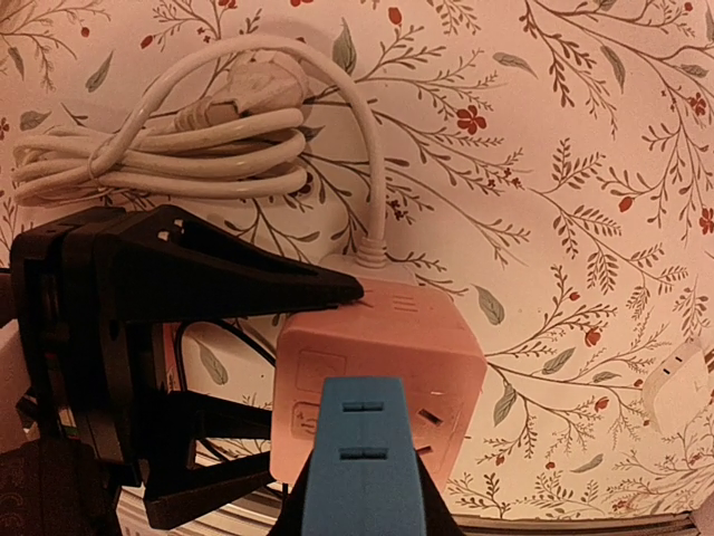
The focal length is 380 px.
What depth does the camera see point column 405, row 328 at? About 0.110 metres.
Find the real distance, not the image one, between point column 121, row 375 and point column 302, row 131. About 0.129 metres.
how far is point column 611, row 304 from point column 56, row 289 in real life About 0.254 metres.
